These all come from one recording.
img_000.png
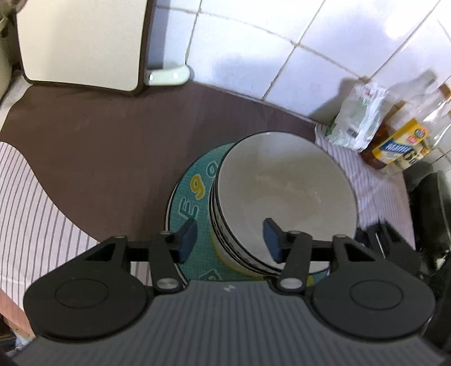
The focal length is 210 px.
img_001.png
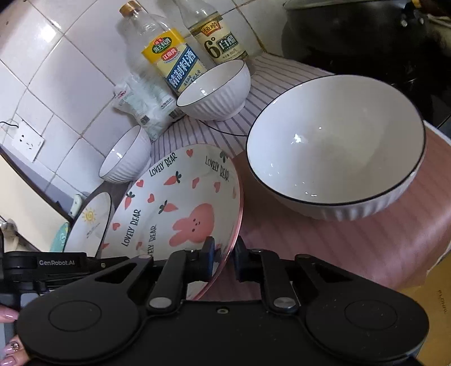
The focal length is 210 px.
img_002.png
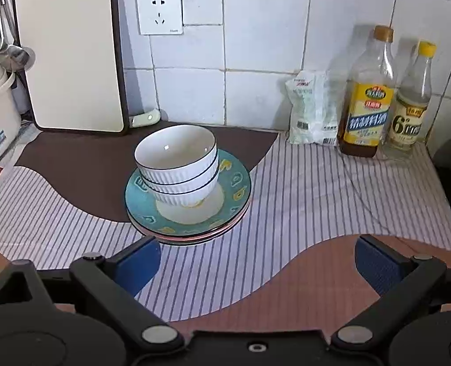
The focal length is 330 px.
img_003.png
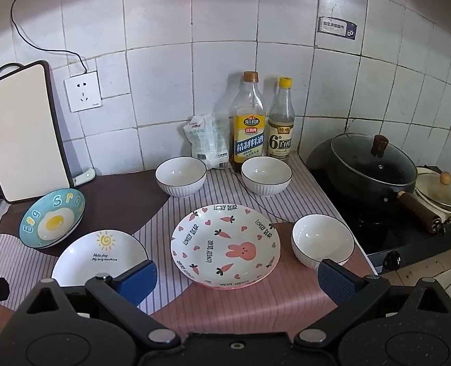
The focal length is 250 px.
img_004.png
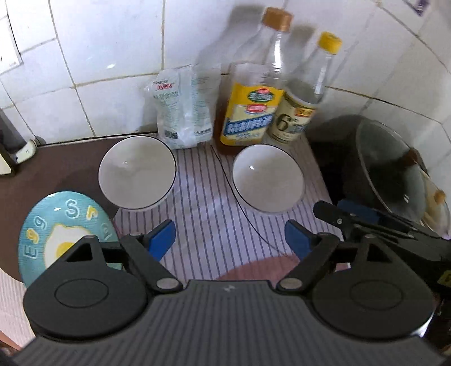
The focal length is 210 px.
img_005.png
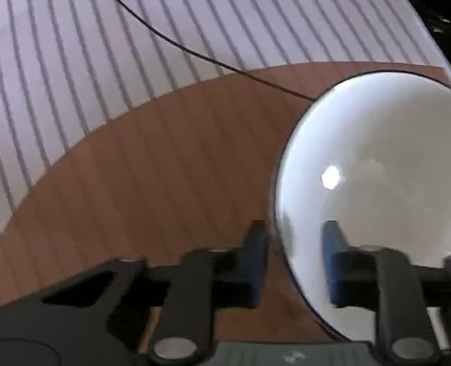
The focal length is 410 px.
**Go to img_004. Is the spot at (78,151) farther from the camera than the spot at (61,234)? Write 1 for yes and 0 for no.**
1

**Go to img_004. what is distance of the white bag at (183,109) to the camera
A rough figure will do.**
Approximately 0.30 metres

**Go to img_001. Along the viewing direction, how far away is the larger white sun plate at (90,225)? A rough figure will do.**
Approximately 0.35 metres

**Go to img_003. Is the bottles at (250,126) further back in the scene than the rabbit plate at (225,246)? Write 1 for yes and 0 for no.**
1

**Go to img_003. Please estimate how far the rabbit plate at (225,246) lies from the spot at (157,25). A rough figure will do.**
Approximately 0.50 metres

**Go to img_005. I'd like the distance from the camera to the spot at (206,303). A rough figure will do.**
Approximately 0.08 metres

